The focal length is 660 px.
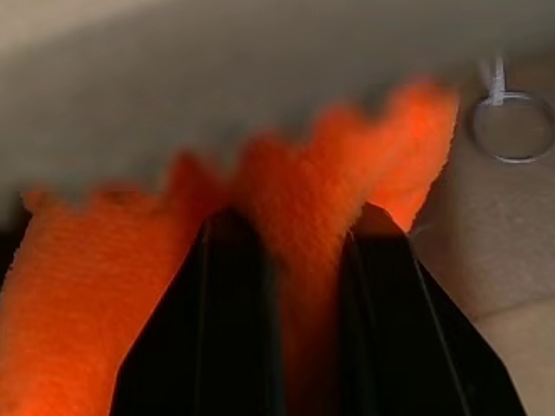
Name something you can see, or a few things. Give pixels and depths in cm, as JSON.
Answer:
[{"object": "orange toy", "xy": [114, 331], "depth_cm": 7.8}]

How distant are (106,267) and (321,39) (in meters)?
0.036

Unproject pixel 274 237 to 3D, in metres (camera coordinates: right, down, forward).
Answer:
(0.000, 0.003, 0.079)

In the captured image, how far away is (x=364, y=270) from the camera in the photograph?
0.252ft

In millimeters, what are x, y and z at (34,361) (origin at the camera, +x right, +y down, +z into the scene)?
(-30, 19, 82)

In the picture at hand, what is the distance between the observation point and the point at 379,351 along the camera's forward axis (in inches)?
2.62

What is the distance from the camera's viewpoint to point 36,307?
83 mm

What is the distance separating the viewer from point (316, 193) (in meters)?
0.080

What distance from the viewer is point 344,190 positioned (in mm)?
83

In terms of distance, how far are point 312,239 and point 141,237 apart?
22 millimetres

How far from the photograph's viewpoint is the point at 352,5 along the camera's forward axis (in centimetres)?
6.8

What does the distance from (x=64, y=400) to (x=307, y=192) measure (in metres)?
0.041

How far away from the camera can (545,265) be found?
11.8 centimetres

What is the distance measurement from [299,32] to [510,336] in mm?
77

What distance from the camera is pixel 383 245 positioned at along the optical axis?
84 millimetres
